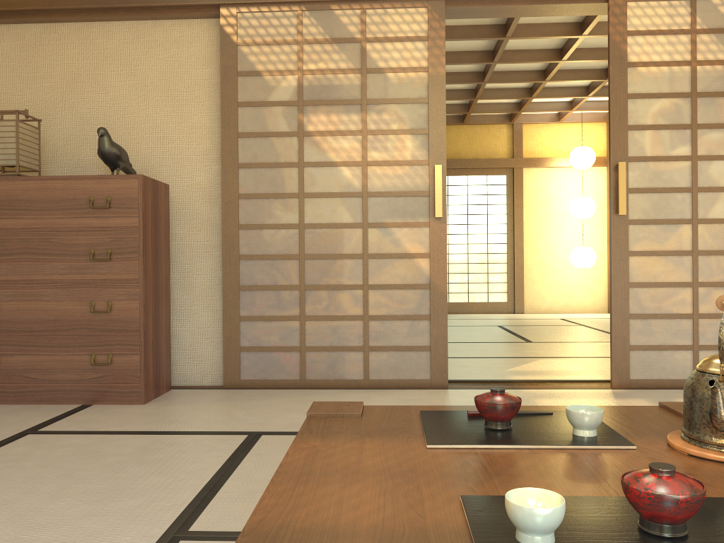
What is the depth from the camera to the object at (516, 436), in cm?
135.5
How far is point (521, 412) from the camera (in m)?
1.467
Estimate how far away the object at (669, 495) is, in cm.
81.2
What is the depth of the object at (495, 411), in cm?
134.4
